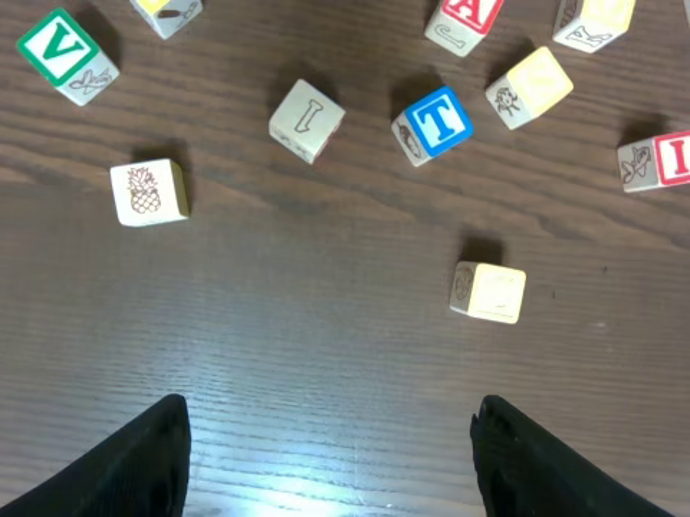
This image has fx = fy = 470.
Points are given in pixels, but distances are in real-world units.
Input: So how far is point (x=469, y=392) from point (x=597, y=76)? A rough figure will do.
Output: 0.22m
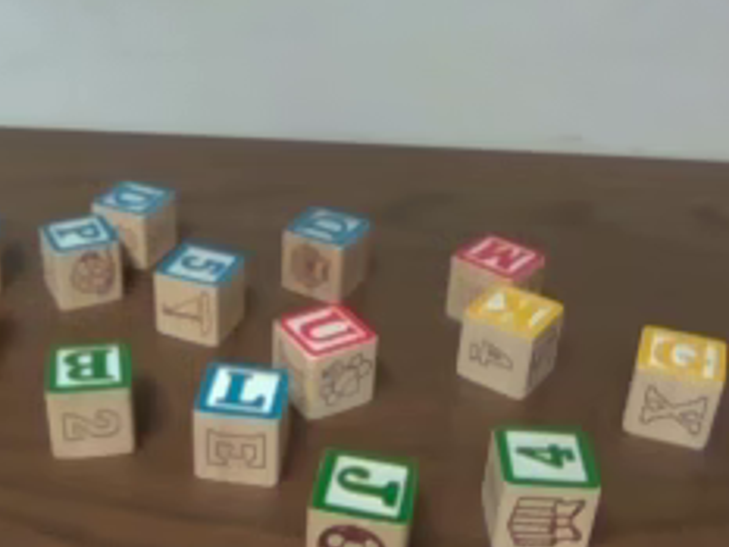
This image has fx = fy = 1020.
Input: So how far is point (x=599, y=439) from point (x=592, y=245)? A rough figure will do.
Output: 0.15m
